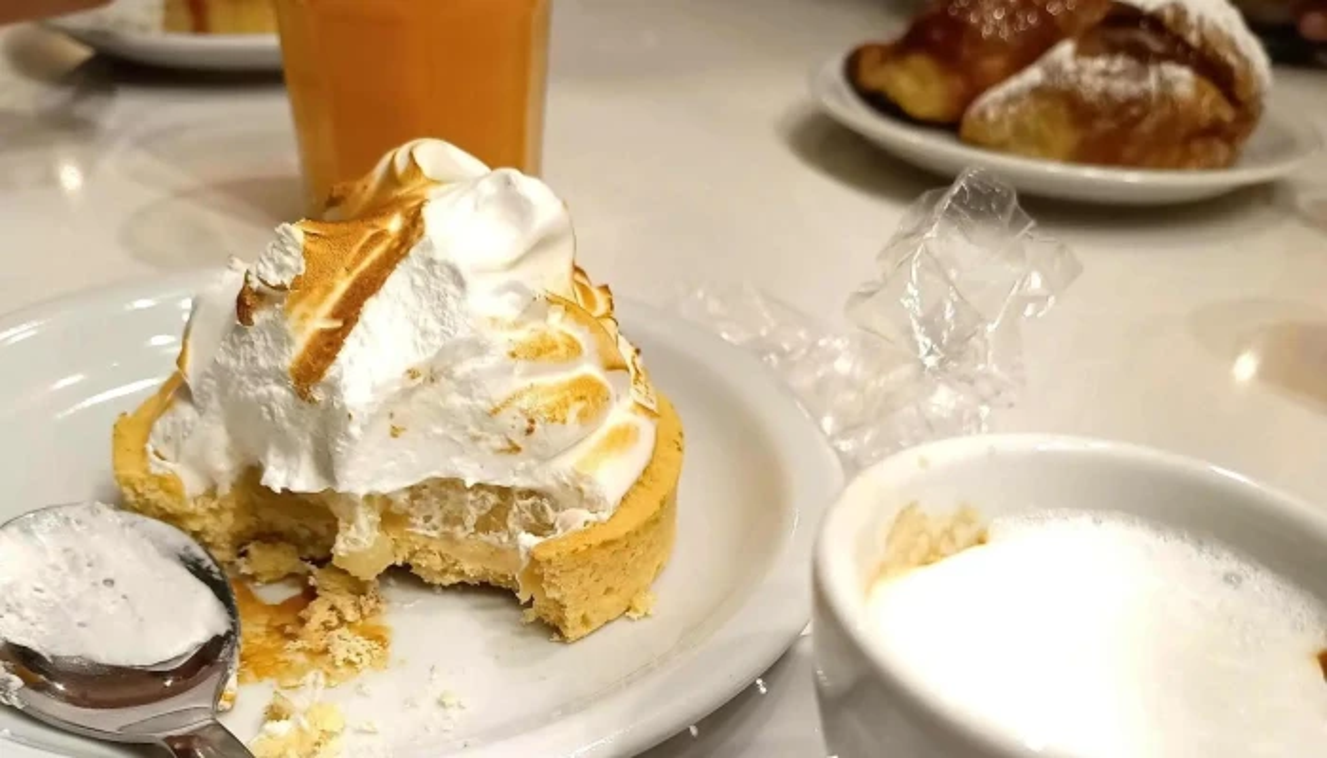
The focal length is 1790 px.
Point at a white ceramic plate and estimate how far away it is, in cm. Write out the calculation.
Position in the image: (1070, 179)
Endpoints: (816, 99), (1297, 167)
Span in pixels = sqrt((1297 - 816)**2 + (167 - 99)**2) = 486 px
Physical span ~ 13.8 cm
Depth = focal length * physical span / span in pixels = 1790 * 13.8 / 486 = 50.8 cm
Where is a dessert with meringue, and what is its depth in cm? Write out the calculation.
Position in the image: (421, 402)
Endpoints: (182, 357), (677, 453)
Span in pixels = sqrt((677 - 182)**2 + (453 - 357)**2) = 504 px
Physical span ~ 9.4 cm
Depth = focal length * physical span / span in pixels = 1790 * 9.4 / 504 = 33.4 cm
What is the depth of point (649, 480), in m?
0.341
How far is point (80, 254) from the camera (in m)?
0.447
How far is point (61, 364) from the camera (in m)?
0.377
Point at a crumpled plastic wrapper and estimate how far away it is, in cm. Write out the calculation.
Position in the image: (908, 323)
Endpoints: (783, 379), (1068, 251)
Span in pixels = sqrt((1068 - 783)**2 + (379 - 251)**2) = 312 px
Physical span ~ 7.1 cm
Depth = focal length * physical span / span in pixels = 1790 * 7.1 / 312 = 40.7 cm
